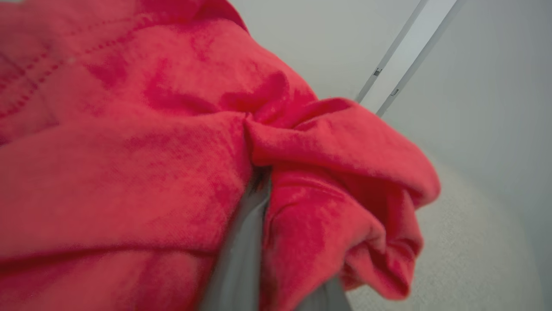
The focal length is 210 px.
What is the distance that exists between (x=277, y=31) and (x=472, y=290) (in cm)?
64.5

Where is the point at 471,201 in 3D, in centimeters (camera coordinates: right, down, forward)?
(41.7, 10.2, 42.8)

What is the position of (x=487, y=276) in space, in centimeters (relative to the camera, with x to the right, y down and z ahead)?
(27.6, 15.8, 25.4)

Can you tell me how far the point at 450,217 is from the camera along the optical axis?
332mm

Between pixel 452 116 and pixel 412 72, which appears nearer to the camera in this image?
pixel 452 116

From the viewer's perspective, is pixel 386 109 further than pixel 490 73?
Yes

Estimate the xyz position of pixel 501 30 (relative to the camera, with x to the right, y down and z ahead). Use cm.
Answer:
(66.1, -35.8, 56.4)

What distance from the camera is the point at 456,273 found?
23.2 cm

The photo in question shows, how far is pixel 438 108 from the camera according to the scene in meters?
0.785

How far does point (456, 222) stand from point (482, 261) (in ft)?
0.229

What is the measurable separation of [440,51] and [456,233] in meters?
0.824

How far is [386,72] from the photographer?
100.1 cm

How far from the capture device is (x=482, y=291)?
226mm

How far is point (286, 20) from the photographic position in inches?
22.57

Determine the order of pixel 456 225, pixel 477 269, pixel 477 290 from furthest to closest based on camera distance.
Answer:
pixel 456 225, pixel 477 269, pixel 477 290

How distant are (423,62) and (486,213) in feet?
2.332

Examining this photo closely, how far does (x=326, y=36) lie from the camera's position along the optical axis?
681 millimetres

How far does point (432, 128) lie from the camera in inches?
31.29

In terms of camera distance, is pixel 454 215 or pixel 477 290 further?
pixel 454 215

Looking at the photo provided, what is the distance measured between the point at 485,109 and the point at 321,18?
56.8cm

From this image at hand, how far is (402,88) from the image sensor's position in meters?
0.957

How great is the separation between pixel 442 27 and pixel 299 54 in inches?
24.59

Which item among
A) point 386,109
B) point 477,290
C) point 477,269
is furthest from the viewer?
point 386,109
